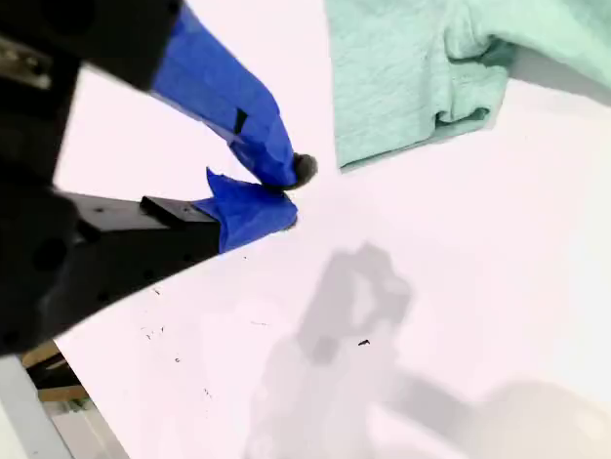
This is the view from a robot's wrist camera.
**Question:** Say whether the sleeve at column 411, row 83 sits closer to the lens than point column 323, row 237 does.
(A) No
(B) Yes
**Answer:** B

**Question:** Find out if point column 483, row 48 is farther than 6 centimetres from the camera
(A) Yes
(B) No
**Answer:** A

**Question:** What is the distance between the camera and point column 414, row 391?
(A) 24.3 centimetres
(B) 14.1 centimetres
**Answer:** B

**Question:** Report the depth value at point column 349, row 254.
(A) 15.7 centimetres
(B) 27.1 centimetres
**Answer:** A

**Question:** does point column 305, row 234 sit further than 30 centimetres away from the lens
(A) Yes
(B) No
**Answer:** B

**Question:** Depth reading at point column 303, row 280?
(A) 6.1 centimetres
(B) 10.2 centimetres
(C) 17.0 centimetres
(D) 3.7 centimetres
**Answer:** C

